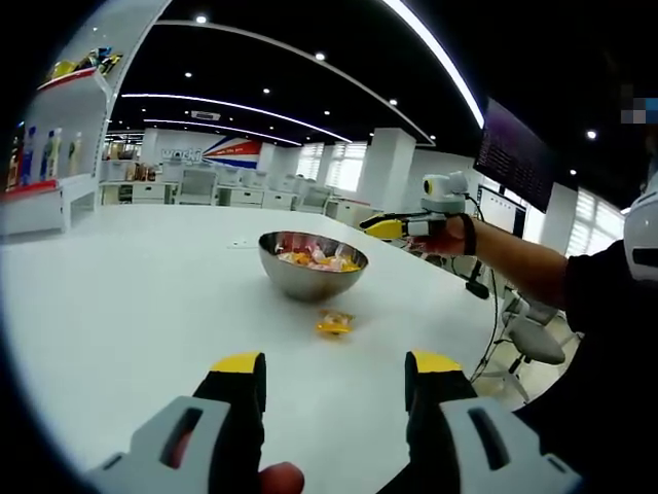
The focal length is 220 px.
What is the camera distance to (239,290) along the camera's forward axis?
1.159 feet

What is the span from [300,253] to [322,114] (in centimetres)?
528.7

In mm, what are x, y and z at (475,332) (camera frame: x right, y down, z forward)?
(303, 177, 375)

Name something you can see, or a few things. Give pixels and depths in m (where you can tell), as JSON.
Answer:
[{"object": "white table", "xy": [123, 298]}, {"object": "metal bowl", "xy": [312, 278], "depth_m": 0.306}]

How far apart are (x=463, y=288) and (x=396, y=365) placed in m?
0.515

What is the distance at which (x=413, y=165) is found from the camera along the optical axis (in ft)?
16.498

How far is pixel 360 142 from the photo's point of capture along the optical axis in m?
5.409

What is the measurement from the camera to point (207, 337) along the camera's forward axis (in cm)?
22.7

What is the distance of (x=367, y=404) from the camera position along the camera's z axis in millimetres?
192

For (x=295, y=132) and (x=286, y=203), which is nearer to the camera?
(x=286, y=203)

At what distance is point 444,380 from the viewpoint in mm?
71

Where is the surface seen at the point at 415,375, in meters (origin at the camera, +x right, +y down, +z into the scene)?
(0.036, 0.056, 0.081)

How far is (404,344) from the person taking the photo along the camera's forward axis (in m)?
0.314

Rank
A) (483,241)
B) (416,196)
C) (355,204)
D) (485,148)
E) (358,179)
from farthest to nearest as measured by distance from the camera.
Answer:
(358,179), (416,196), (355,204), (485,148), (483,241)

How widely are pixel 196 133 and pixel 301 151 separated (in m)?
3.849

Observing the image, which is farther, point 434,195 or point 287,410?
point 434,195

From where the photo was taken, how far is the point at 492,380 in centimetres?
98.1

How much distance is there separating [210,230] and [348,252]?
0.467 meters
